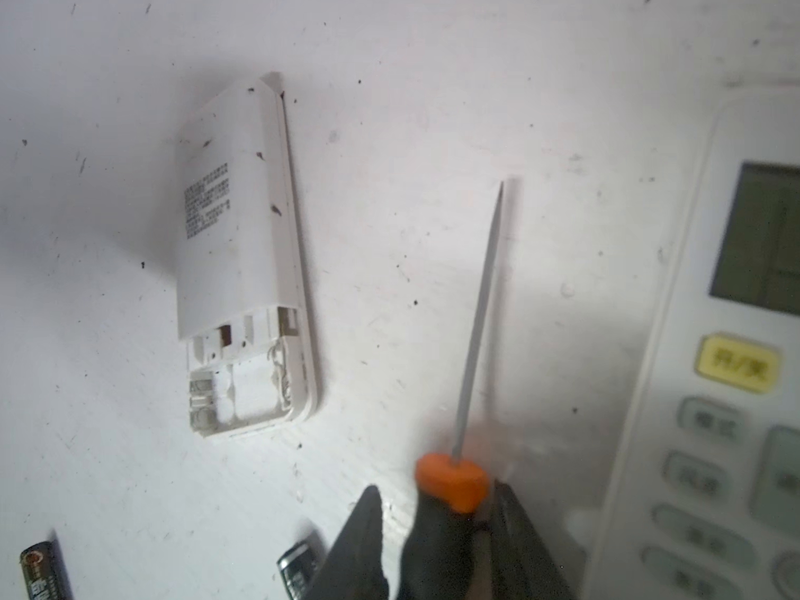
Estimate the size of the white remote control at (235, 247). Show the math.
Real span ~ 12.0 cm
Edge pixels: (217, 96), (257, 428)
Span in the image = sqrt((257 - 217)**2 + (428 - 96)**2) = 334 px
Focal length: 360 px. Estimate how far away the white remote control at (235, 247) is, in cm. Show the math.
Depth = focal length * real span / span in the image = 360 * 12.0 / 334 = 12.9 cm
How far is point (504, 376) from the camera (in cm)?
10.0
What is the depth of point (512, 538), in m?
0.07
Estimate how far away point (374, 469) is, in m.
0.11
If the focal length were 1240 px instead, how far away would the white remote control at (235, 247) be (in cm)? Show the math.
Depth = focal length * real span / span in the image = 1240 * 12.0 / 334 = 44.6 cm
